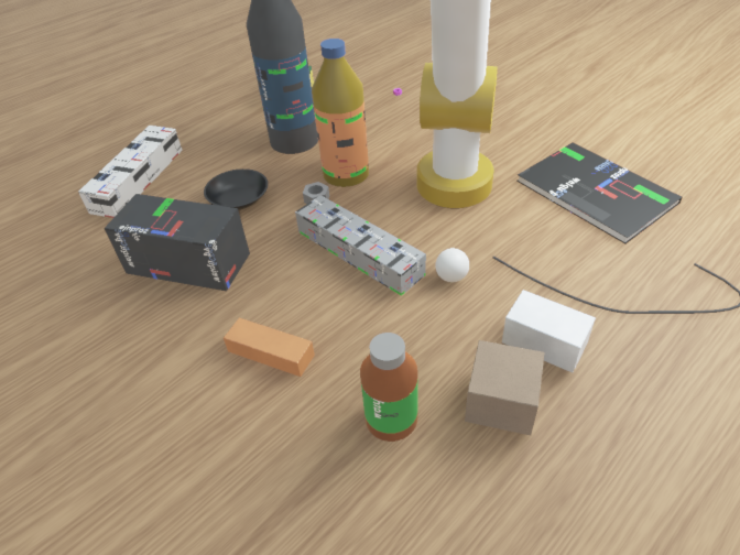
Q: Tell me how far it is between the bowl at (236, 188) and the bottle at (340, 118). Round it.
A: Somewhere around 0.19 m.
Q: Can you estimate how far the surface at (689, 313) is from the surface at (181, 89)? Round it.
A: Looks like 0.90 m.
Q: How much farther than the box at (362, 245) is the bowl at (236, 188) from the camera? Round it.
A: It's 0.15 m deeper.
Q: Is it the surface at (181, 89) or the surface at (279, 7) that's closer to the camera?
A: The surface at (279, 7) is closest.
